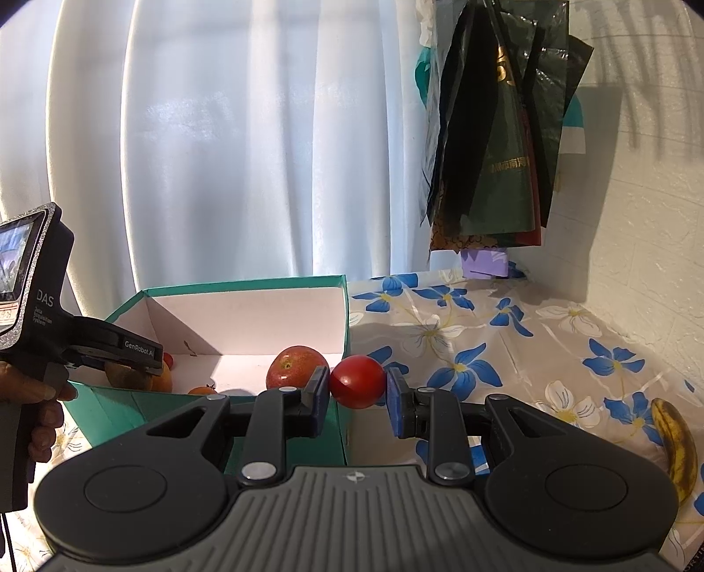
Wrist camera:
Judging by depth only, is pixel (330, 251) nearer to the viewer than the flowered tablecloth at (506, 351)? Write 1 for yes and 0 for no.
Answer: 0
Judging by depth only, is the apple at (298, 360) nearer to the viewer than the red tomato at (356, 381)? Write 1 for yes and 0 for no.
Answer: 0
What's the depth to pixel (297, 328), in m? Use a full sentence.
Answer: Pixel (297, 328) appears at a camera distance of 0.401 m.
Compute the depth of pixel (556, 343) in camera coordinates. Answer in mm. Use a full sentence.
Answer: Pixel (556, 343) appears at a camera distance of 392 mm.
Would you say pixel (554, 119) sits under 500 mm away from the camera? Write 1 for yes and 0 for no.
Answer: 1
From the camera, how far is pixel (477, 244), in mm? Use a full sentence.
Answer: The distance from the camera to pixel (477, 244) is 440 mm.
